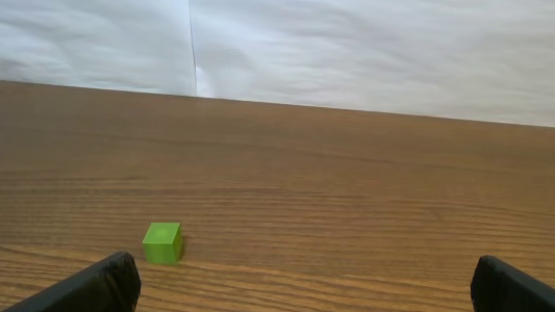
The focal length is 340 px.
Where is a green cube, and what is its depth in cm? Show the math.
Pixel: (164, 242)
Opposite edges: (162, 223), (162, 263)
Span in pixels = 263 - 223 = 40 px
Real span ~ 3.7 cm
Depth = focal length * real span / span in pixels = 340 * 3.7 / 40 = 31.4 cm
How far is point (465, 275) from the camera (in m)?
0.32
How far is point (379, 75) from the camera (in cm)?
59.9
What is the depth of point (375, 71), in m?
0.60
